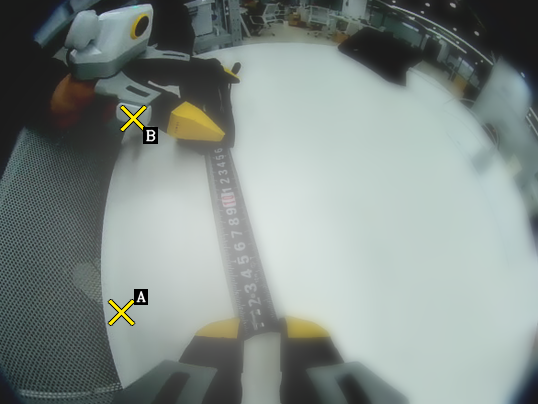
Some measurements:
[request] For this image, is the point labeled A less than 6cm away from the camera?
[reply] no
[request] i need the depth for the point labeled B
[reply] The point labeled B sits about 12.4cm away.
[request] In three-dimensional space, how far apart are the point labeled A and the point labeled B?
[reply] Just about 16.7cm.
